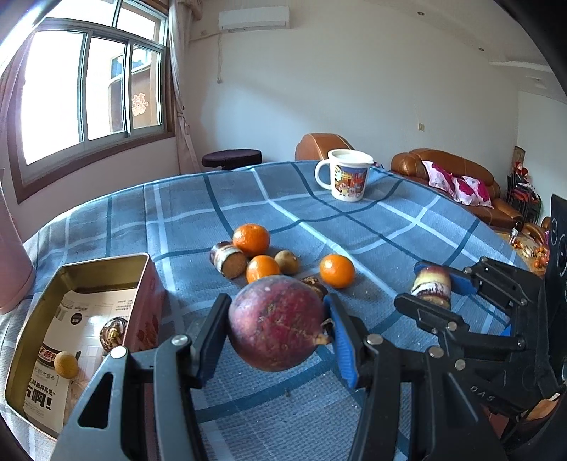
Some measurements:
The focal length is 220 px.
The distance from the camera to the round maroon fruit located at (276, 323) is 86 mm.
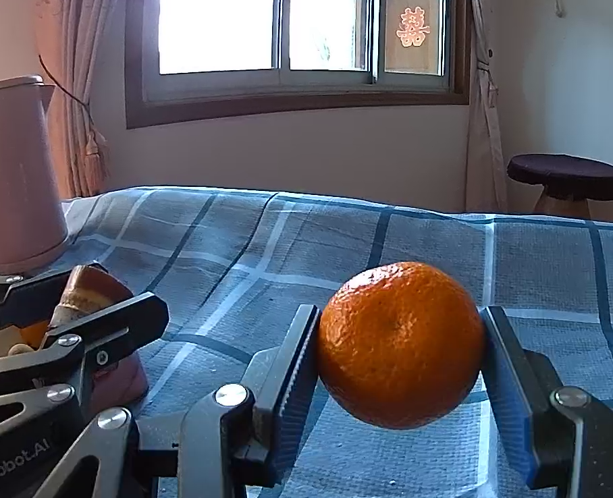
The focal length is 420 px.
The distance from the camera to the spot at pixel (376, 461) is 196 mm.
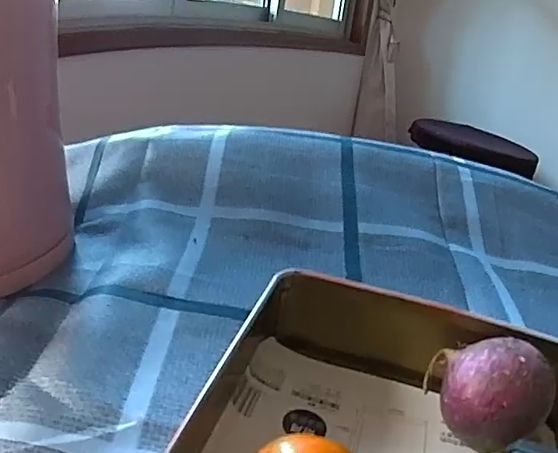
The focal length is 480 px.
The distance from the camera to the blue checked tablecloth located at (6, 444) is 152 mm.
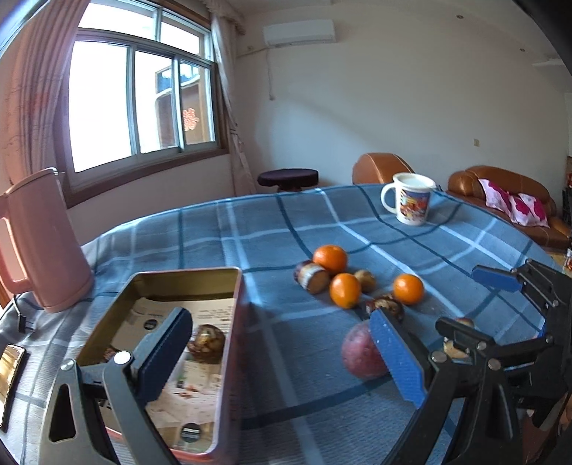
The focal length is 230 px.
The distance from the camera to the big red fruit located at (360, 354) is 140 mm.
